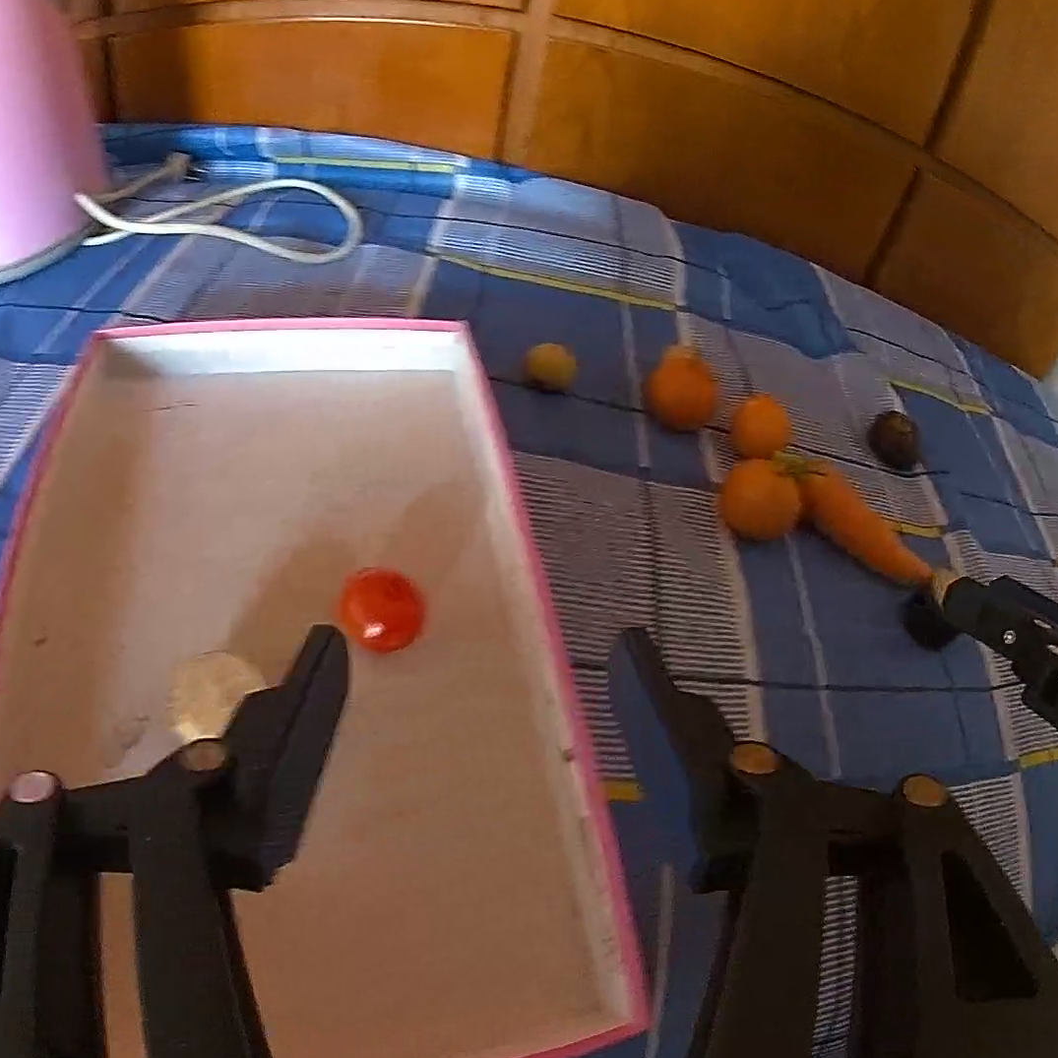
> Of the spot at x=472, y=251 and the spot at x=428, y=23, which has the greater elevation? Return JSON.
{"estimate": "spot at x=428, y=23"}
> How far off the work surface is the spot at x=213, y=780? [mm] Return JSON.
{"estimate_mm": 121}
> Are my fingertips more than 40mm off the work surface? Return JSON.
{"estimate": true}
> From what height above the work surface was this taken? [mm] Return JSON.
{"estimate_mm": 203}
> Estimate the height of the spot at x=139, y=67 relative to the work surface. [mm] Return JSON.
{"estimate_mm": 101}
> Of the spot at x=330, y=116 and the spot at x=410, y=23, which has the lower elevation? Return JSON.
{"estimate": "spot at x=330, y=116"}
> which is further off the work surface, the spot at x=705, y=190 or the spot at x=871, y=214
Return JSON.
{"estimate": "spot at x=871, y=214"}
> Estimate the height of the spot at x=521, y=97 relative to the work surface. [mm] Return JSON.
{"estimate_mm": 84}
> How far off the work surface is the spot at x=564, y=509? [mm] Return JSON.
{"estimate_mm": 0}
